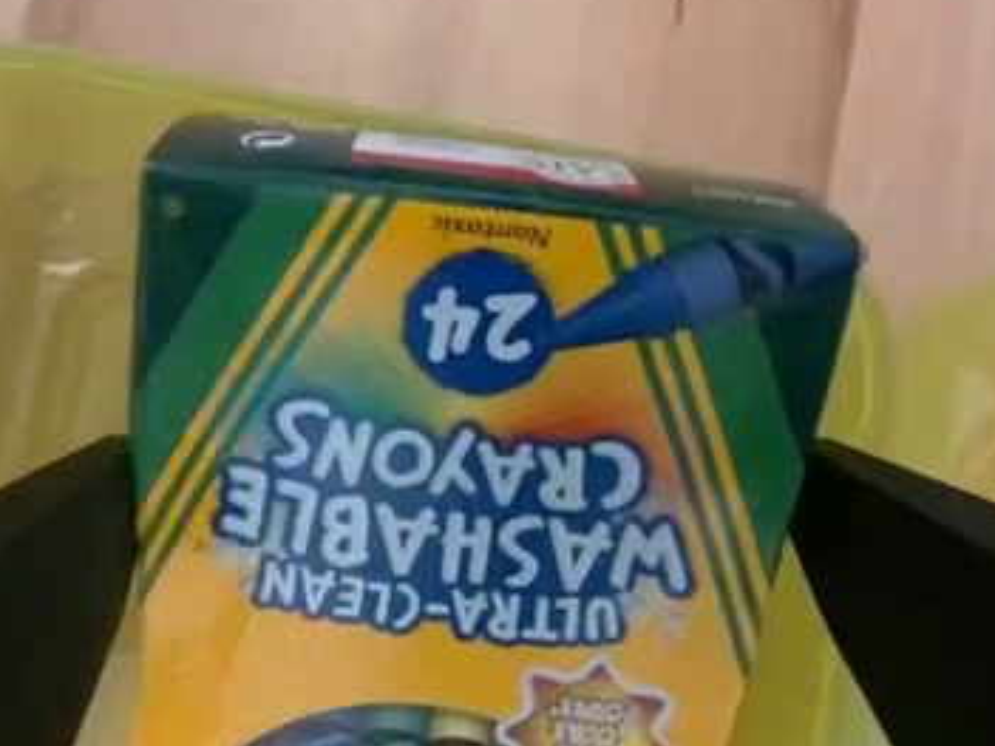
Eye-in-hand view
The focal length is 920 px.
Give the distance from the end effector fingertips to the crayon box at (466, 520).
approx. 0.9 cm
